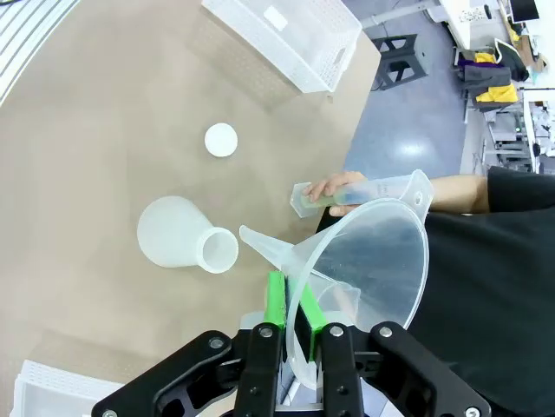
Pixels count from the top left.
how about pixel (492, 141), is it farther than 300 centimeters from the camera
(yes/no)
yes

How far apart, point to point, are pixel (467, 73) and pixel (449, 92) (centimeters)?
35.8 centimeters

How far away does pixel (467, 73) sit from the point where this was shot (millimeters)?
2836 millimeters

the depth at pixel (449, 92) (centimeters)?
315.0 centimeters

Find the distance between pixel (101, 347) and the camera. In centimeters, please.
38.8 centimeters

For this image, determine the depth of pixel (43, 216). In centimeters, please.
33.3 centimeters

